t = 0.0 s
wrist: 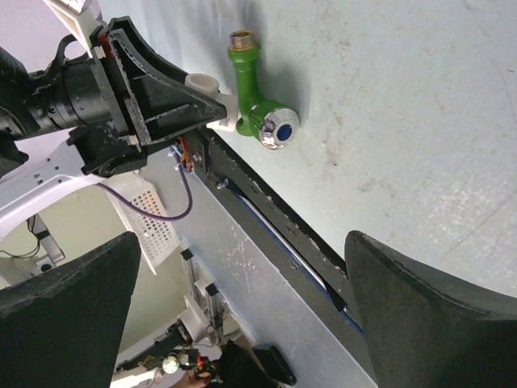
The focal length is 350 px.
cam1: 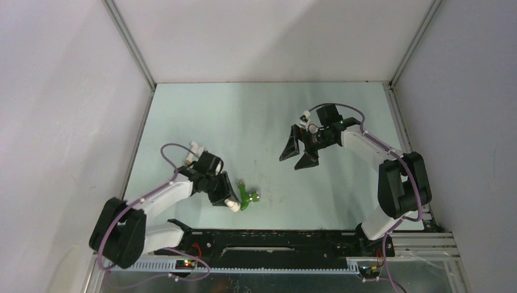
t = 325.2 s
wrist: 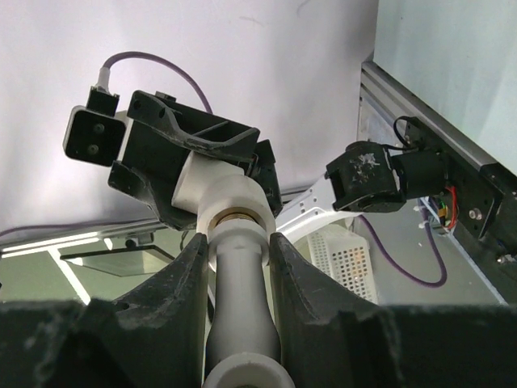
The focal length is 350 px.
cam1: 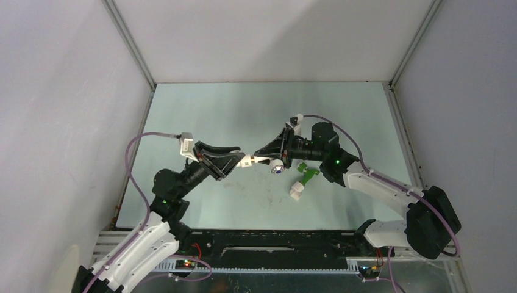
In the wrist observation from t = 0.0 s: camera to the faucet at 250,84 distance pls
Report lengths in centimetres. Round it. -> 32 cm
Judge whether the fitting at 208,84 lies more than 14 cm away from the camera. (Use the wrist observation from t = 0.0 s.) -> yep
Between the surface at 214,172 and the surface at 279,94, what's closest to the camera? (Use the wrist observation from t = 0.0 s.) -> the surface at 279,94
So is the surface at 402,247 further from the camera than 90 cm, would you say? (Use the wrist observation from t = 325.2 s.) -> nope
